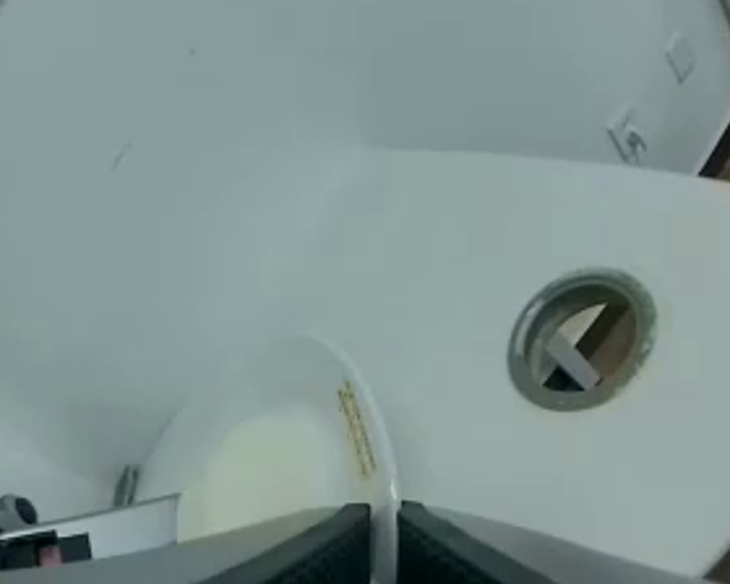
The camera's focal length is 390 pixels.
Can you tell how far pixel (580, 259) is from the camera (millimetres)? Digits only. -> 173
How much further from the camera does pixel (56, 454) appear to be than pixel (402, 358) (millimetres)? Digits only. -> 370
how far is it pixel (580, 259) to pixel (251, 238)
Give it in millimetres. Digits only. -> 502
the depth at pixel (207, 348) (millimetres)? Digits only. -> 626
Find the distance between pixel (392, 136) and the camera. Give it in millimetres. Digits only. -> 590
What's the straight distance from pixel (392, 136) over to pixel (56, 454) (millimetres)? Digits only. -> 829
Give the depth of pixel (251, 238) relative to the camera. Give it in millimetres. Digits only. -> 588
